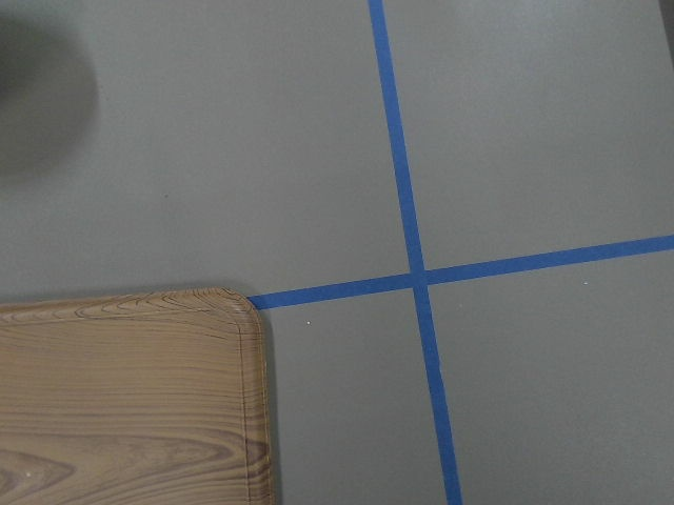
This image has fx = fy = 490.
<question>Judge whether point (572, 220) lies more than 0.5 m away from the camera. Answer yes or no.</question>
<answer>no</answer>
